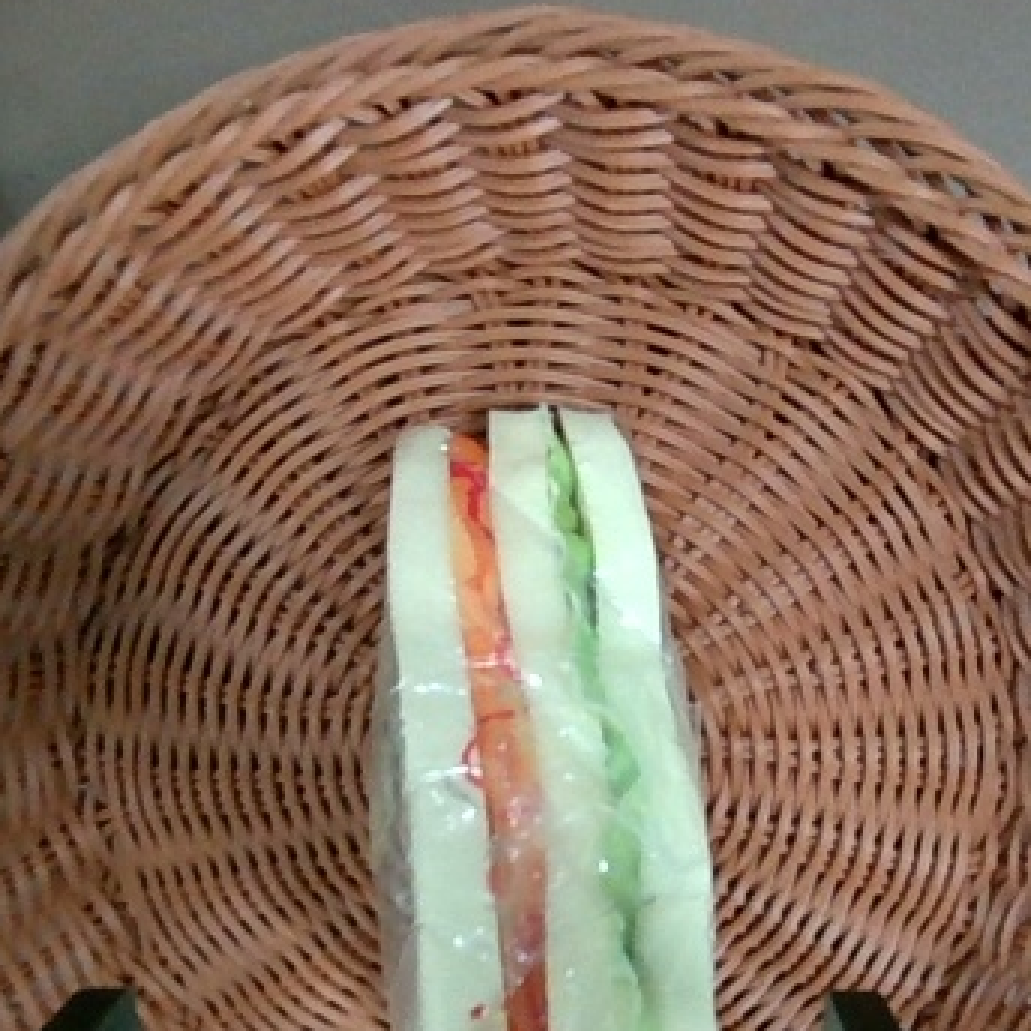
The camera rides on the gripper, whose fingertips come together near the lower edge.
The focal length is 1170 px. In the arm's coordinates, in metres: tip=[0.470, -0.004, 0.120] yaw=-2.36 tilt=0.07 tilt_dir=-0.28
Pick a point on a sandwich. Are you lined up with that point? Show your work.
Sandwich: pixel (525, 870)
Spot straight below the gripper: (493, 1004)
Offset right in the image ≈ 0.003 m
Offset up in the image ≈ 0.015 m
Image right, in the arm's axes = (cos(yaw), sin(yaw)) = (cos(-2.36), sin(-2.36)) = (-0.710, -0.704)
Image up, in the arm's axes = (-sin(yaw), cos(yaw)) = (0.704, -0.710)
Move = offset right * image right + offset up * image up = 0.003 * (-0.710, -0.704) + 0.015 * (0.704, -0.710) = (0.008, -0.013) m
Target = tip + move = (0.470, -0.004) + (0.008, -0.013) = (0.478, -0.017) m
Length of the move = sqrt(0.008^2 + (-0.013)^2) = 0.015 m
Lined up (within 0.02 m)? 0.015 < 0.02, so yes
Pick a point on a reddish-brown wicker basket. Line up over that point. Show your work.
Reddish-brown wicker basket: pixel (1017, 654)
Spot straight below the gripper: (493, 1004)
Offset right in the image ≈ 0.109 m
Offset up in the image ≈ 0.037 m
Image right, in the arm's axes = (cos(yaw), sin(yaw)) = (cos(-2.36), sin(-2.36)) = (-0.710, -0.704)
Image up, in the arm's axes = (-sin(yaw), cos(yaw)) = (0.704, -0.710)
Move = offset right * image right + offset up * image up = 0.109 * (-0.710, -0.704) + 0.037 * (0.704, -0.710) = (-0.051, -0.103) m
Target = tip + move = (0.470, -0.004) + (-0.051, -0.103) = (0.419, -0.107) m
Length of the move = sqrt((-0.051)^2 + (-0.103)^2) = 0.115 m
Lined up before the move (within 0.02 m)? 0.115 >= 0.02, so no
